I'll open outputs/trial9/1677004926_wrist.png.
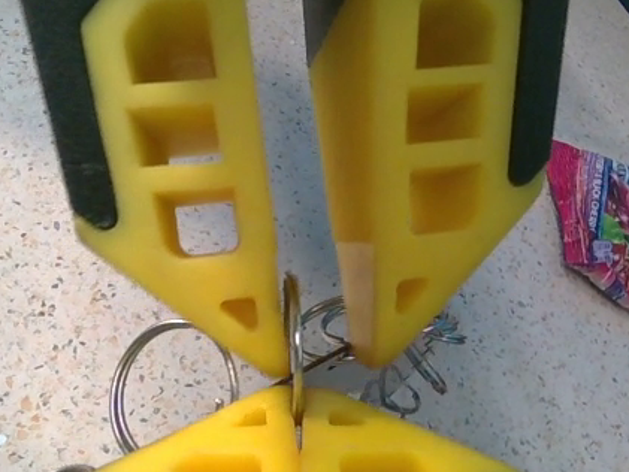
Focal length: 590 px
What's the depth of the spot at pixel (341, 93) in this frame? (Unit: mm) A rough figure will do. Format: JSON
{"result_mm": 97}
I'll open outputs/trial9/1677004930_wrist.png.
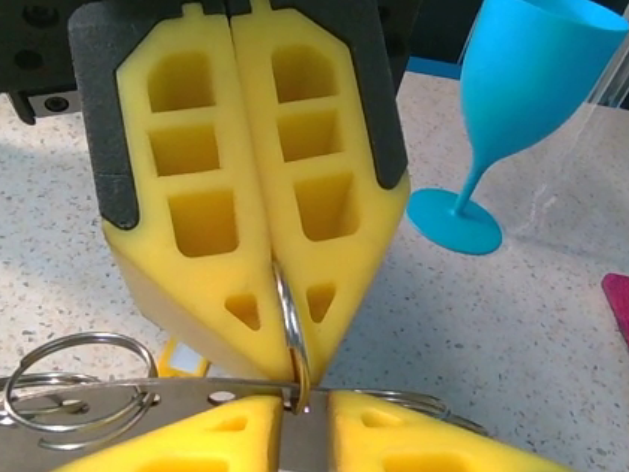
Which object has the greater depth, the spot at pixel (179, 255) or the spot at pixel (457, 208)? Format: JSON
{"result": "spot at pixel (457, 208)"}
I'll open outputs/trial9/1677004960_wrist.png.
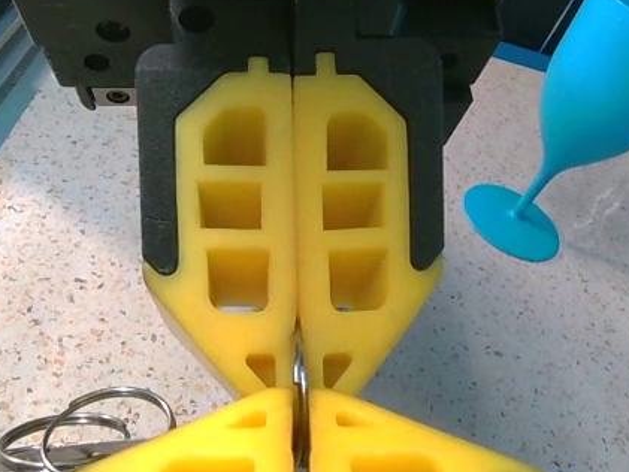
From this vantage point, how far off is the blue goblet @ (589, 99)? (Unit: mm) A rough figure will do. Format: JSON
{"result_mm": 325}
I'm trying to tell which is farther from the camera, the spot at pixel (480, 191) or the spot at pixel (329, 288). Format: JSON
{"result": "spot at pixel (480, 191)"}
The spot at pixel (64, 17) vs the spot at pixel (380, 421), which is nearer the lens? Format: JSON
{"result": "spot at pixel (380, 421)"}
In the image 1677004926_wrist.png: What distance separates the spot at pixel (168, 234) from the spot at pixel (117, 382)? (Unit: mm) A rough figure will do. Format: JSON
{"result_mm": 156}
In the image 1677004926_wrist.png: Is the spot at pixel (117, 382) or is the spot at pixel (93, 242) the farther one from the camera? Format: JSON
{"result": "spot at pixel (117, 382)"}
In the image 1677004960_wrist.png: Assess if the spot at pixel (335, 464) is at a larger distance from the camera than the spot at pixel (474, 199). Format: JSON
{"result": false}
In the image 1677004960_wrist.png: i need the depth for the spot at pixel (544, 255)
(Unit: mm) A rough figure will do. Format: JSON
{"result_mm": 408}
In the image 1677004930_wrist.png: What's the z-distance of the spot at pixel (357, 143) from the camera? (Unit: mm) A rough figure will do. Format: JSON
{"result_mm": 100}
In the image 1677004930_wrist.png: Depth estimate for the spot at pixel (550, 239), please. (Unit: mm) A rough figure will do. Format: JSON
{"result_mm": 451}
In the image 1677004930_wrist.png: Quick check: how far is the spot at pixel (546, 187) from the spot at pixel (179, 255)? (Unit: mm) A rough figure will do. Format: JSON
{"result_mm": 486}
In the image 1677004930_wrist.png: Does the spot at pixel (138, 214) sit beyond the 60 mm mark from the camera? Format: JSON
{"result": true}
